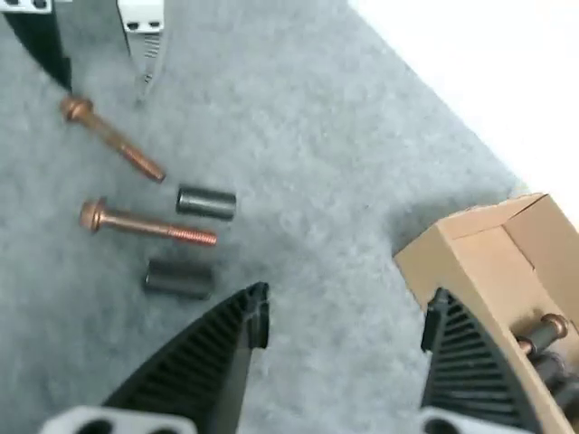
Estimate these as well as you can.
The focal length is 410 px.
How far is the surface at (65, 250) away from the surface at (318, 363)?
14.6 centimeters
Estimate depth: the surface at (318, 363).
22.9 centimeters
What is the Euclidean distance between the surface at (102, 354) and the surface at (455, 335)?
15.9 centimeters
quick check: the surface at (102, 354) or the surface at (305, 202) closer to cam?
The surface at (102, 354)
